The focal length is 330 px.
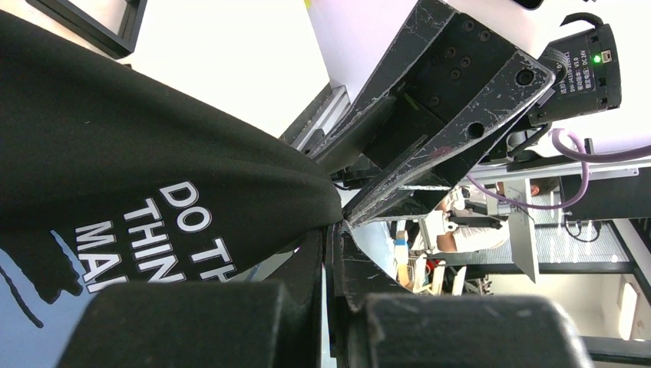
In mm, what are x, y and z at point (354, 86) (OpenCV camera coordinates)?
(57, -240, 814)

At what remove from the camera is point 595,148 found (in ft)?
2.398

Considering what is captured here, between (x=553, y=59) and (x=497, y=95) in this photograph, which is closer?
(x=497, y=95)

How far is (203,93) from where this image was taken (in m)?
0.386

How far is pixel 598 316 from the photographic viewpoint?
384.9 centimetres

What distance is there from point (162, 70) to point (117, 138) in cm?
22.1

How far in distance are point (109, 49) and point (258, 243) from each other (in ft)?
0.826

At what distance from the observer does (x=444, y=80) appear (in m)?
0.185

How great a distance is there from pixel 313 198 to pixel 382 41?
0.682m

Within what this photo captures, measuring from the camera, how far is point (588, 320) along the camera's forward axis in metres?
3.868

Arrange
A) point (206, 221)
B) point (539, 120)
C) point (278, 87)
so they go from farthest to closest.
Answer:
point (278, 87)
point (539, 120)
point (206, 221)

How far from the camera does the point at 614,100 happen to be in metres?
0.203

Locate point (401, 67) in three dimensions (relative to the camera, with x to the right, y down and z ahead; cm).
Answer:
(3.7, -6.2, 17.4)

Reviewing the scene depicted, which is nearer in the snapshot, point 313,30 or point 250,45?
point 250,45

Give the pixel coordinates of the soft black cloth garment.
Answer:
(115, 153)

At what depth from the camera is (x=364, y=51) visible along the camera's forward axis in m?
0.757

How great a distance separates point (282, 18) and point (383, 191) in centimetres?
52.6

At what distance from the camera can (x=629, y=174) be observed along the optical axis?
815 mm
